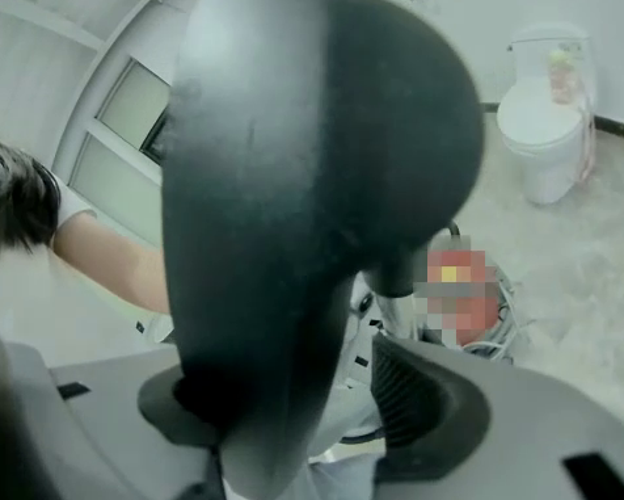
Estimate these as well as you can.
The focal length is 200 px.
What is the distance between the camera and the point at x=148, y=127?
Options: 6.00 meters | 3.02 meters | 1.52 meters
1.52 meters
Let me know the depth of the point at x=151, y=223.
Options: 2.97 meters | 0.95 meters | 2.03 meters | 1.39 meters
2.03 meters
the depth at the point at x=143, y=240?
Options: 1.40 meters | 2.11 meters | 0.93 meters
2.11 meters
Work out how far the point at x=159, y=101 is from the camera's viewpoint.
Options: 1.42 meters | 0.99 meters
1.42 meters
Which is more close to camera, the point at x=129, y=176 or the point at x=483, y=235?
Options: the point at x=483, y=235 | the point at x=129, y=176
the point at x=483, y=235
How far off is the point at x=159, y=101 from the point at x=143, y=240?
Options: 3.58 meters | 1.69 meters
1.69 meters
